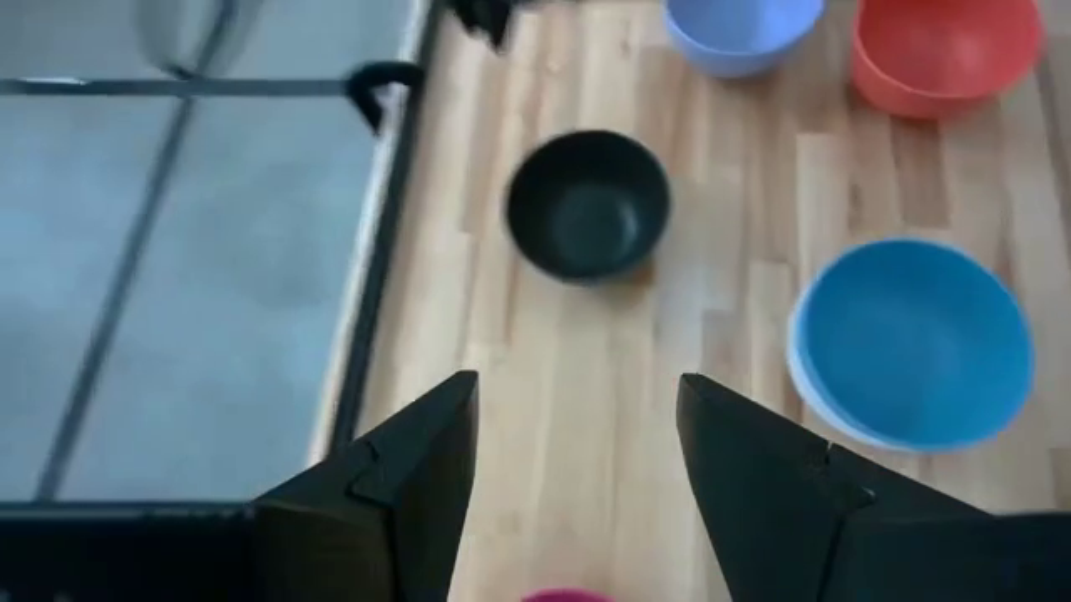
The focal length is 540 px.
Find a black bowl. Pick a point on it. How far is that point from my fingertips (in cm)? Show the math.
Where the fingertips would meet: pixel (589, 401), depth: about 11.0 cm
Black bowl: pixel (589, 186), depth: about 52.8 cm
Forward = object depth - fingertip depth = 52.8 - 11.0 = 41.8 cm
Right of the fingertips: about 3.9 cm
Down from the fingertips: about -13.6 cm
Straight-line distance = sqrt(forward^2 + right^2 + down^2) = sqrt(41.8^2 + 3.9^2 + (-13.6)^2) = 44.1 cm
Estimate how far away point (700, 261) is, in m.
0.516
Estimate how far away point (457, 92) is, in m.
0.626
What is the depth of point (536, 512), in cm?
47.0
